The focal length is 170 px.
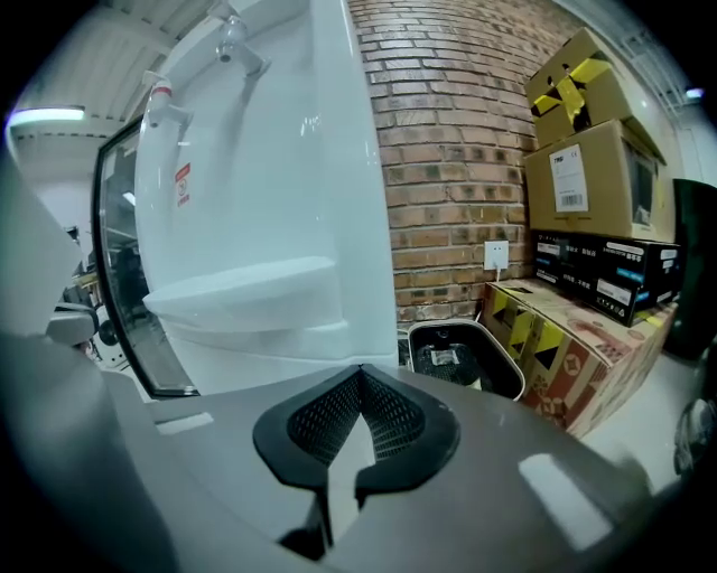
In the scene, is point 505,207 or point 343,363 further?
point 505,207

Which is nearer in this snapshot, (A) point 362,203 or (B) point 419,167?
(A) point 362,203

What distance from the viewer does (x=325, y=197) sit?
0.101 metres

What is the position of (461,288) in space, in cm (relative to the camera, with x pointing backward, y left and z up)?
(-48.0, -30.7, -1.8)

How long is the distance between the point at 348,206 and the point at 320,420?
4.18 inches

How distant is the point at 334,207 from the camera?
8.9 cm

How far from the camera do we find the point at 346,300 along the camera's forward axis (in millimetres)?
90

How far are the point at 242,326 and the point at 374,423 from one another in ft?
0.365

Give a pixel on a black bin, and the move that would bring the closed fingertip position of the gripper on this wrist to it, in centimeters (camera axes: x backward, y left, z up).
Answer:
[462, 359], offset (-25.4, -25.4, -13.8)

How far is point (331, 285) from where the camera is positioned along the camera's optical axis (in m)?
0.088

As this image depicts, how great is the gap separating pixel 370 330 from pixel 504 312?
0.435 m

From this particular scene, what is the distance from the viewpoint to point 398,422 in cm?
6.8

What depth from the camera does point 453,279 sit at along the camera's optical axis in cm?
47.9

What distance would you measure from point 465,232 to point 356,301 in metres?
0.487

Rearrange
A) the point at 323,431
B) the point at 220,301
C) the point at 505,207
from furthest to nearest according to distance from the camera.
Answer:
1. the point at 505,207
2. the point at 220,301
3. the point at 323,431

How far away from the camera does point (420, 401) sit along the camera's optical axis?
6.2cm

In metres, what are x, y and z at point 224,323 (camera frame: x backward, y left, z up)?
(-0.106, 0.105, -0.032)

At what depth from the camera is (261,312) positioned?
105 millimetres
